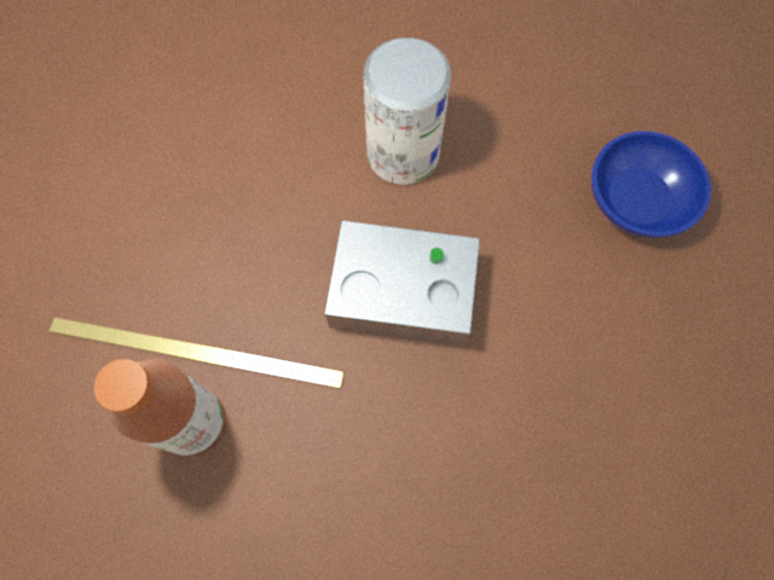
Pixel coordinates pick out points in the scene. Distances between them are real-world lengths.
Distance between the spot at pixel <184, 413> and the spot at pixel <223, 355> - 12.3 centimetres
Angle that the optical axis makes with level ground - 71°
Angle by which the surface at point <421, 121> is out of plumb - 0°
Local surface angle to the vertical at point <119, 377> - 90°
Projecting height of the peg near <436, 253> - 1.0 centimetres
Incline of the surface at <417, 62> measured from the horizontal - 0°
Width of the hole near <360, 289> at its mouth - 3.3 centimetres
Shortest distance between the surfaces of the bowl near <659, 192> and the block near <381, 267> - 11.1 centimetres
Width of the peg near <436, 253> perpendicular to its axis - 1.1 centimetres
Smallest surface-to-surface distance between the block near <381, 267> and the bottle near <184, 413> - 10.6 centimetres
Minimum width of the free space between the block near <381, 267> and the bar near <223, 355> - 3.6 centimetres
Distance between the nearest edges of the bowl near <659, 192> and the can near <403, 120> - 13.3 centimetres
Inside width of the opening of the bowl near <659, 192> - 9.4 centimetres
